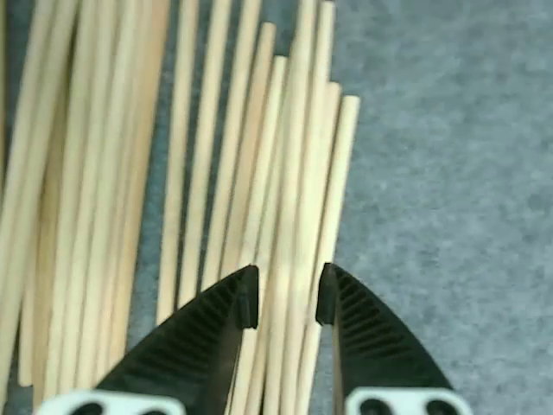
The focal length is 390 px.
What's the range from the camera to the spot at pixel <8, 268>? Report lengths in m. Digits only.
0.150

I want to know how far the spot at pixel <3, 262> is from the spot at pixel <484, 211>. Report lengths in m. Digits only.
0.186

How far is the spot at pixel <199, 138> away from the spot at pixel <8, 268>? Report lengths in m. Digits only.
0.089

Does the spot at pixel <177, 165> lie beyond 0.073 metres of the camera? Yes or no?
yes

